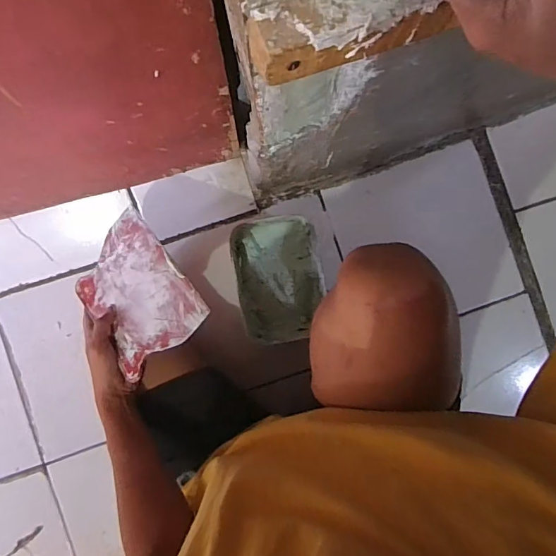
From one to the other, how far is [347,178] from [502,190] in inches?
11.19

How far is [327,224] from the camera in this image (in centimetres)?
76.1

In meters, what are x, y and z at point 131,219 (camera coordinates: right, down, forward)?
(-0.201, -0.080, 0.586)

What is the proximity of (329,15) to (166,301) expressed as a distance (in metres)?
0.375

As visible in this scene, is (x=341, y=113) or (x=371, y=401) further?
(x=341, y=113)

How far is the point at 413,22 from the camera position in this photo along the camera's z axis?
25.0 centimetres

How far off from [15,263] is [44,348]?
15.2cm

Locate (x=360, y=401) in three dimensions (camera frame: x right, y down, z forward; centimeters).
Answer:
(7.8, 11.6, 40.4)

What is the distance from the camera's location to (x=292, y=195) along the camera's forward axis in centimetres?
75.2

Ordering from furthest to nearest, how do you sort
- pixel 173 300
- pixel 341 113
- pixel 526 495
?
pixel 173 300 → pixel 341 113 → pixel 526 495

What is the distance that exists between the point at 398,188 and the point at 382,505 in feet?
2.001

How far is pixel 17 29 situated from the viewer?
0.947ft

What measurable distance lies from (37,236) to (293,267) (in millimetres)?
429

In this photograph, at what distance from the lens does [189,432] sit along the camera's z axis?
1.885 ft

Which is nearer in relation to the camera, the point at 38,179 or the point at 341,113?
the point at 341,113

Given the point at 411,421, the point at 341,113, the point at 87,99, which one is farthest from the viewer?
the point at 341,113

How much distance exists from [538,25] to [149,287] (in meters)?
0.470

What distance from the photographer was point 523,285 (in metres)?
0.769

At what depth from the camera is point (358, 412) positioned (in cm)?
40.2

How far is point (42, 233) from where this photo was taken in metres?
0.708

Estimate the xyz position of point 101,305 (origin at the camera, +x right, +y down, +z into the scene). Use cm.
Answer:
(-23.6, 3.7, 57.3)

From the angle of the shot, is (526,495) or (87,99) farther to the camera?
(87,99)

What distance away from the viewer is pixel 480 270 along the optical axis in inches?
30.96
